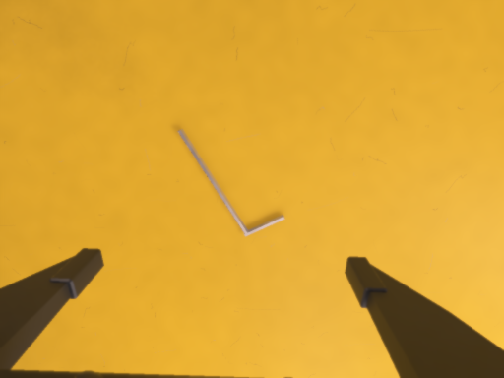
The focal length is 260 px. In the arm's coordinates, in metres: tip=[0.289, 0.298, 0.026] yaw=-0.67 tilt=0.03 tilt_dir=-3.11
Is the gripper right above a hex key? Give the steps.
Hex key: pixel (220, 191)
Spot straight below the gripper: (240, 186)
Gap right in the picture ≈ -0.012 m
Gap up in the picture ≈ -0.003 m
Picture right, in the arm's axes = (cos(yaw), sin(yaw)) = (cos(-0.67), sin(-0.67)) = (0.784, -0.621)
Picture up, in the arm's axes = (-sin(yaw), cos(yaw)) = (0.621, 0.784)
Move = gap right * picture right + gap up * picture up = -0.012 * (0.784, -0.621) + (-0.003) * (0.621, 0.784) = (-0.011, 0.005) m
Goal = tip + move = (0.289, 0.298) + (-0.011, 0.005) = (0.278, 0.303) m
Length of the move = sqrt((-0.011)^2 + 0.005^2) = 0.012 m
Lined up (within 0.02 m)? 0.012 < 0.02, so yes
